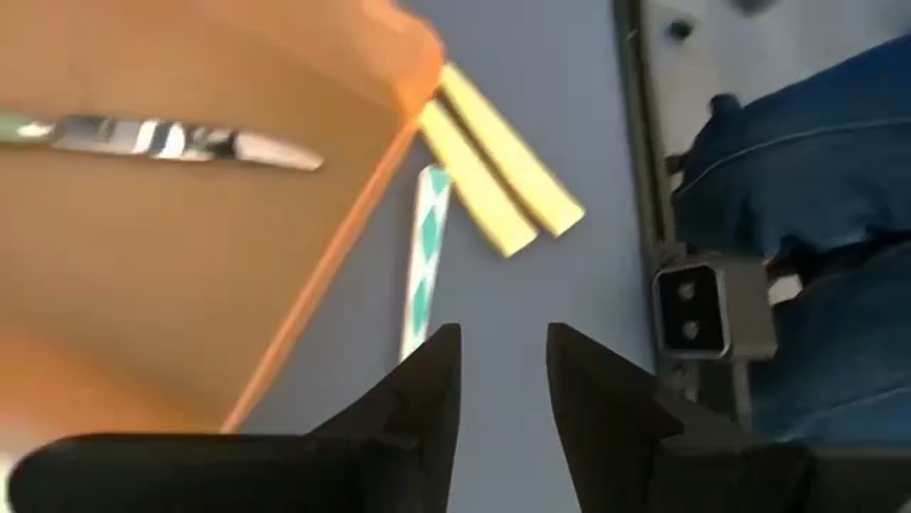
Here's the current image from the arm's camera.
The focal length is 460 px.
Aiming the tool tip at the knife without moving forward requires 15cm to the left and 4cm up.
